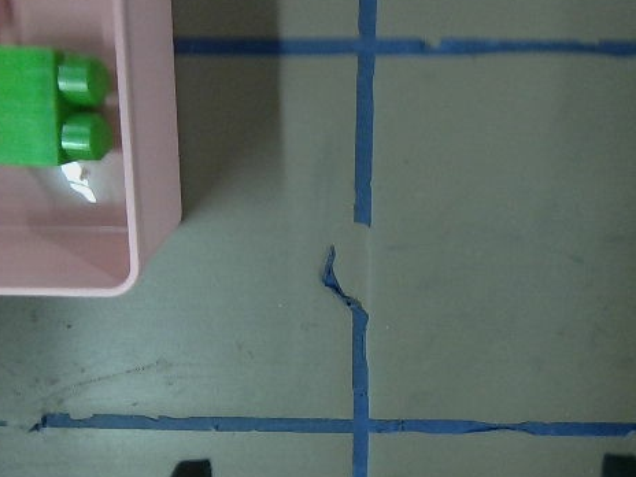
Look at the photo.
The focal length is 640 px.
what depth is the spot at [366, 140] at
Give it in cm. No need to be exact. 38
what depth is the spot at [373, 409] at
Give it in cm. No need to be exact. 41
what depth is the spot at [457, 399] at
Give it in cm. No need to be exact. 41
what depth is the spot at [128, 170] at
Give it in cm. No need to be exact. 29
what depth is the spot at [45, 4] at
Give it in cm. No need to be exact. 37
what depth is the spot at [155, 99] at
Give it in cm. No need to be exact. 33
